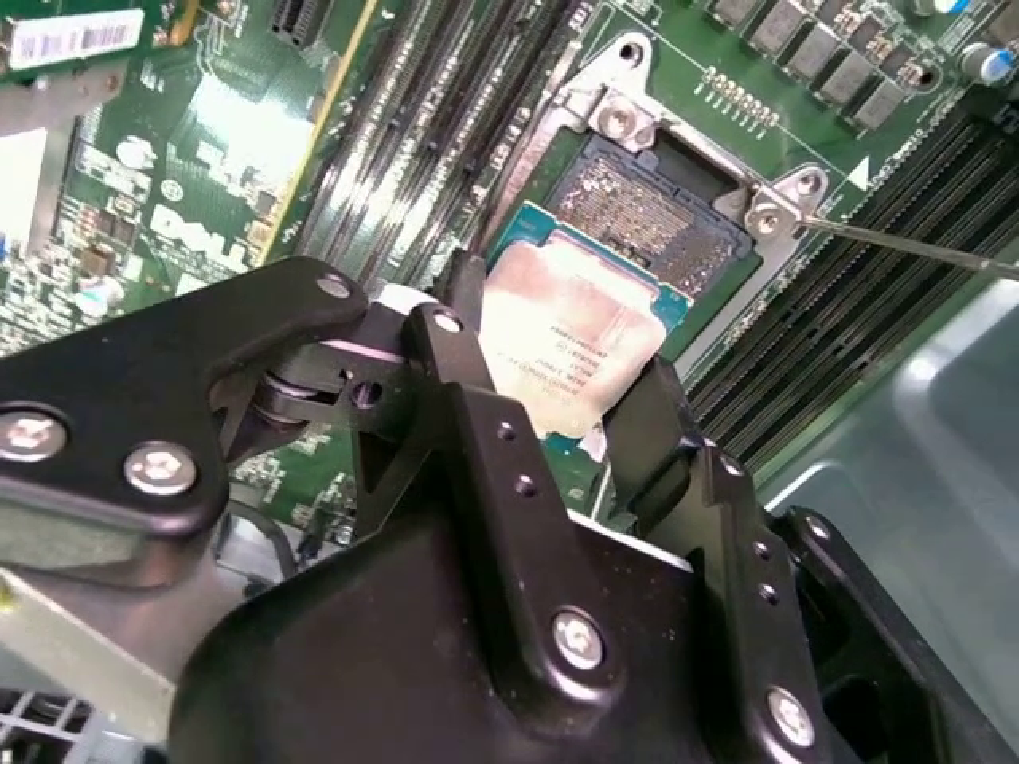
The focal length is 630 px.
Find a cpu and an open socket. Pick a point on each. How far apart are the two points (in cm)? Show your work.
Cpu: pixel (566, 335), depth ≈ 14.3 cm
Open socket: pixel (661, 207), depth ≈ 16.0 cm
Difference across the image ≈ 4.3 cm
Depth difference = 16.0 − 14.3 = 1.7 cm
Distance = √(difference across the image² + depth difference²) = √(4.3² + 1.7²) = 4.6 cm
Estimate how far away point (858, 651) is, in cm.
9.3
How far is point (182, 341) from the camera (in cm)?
7.7
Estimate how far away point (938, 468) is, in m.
0.165
